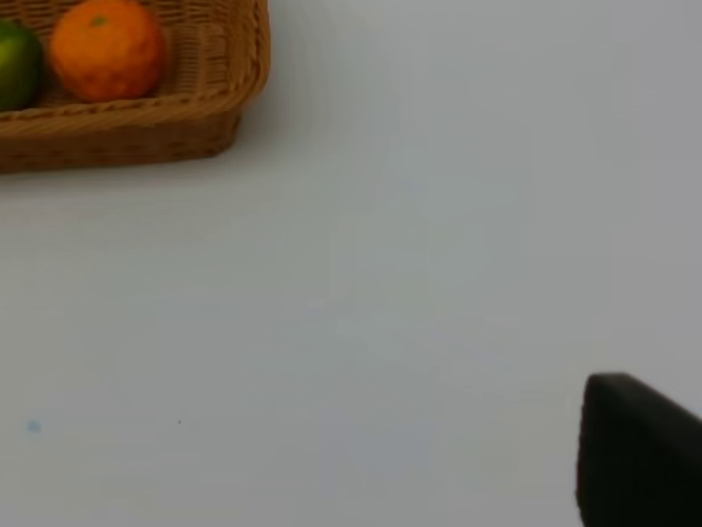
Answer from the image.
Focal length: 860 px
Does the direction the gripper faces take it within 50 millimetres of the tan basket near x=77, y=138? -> No.
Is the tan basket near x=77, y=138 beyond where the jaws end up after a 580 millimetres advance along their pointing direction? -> No.
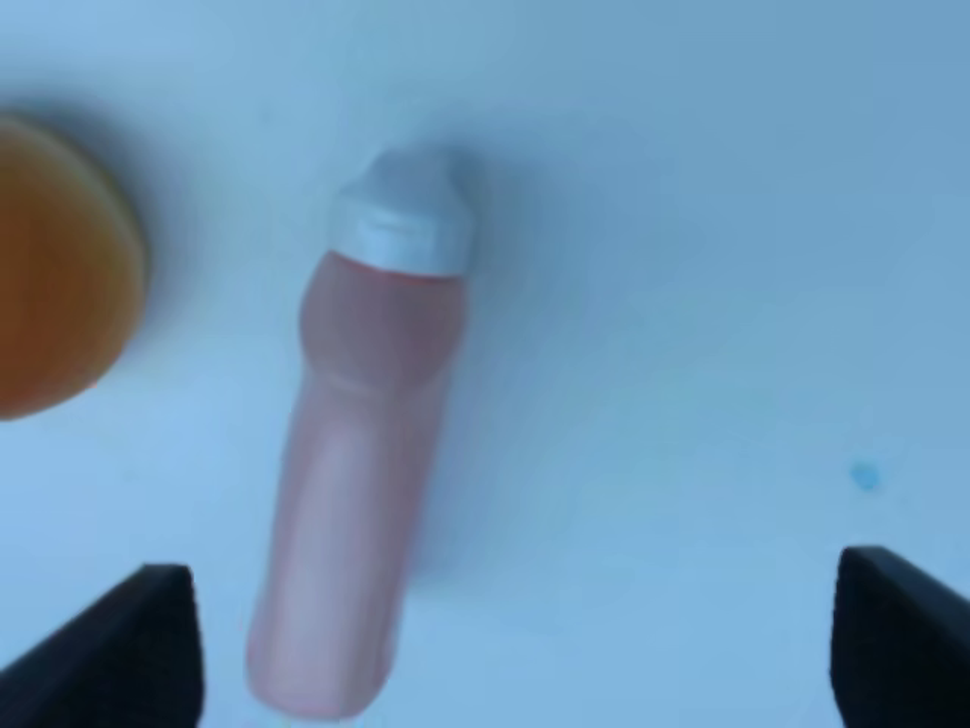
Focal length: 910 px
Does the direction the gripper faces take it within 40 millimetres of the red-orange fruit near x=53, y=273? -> No.
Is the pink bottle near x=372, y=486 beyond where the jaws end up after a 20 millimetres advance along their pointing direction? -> Yes.
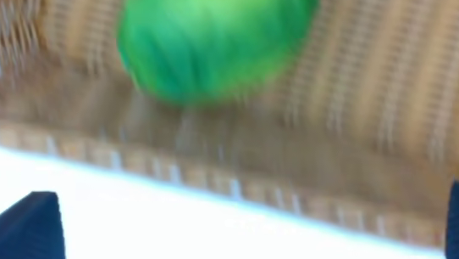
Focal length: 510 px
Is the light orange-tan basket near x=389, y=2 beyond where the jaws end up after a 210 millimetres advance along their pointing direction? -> No.
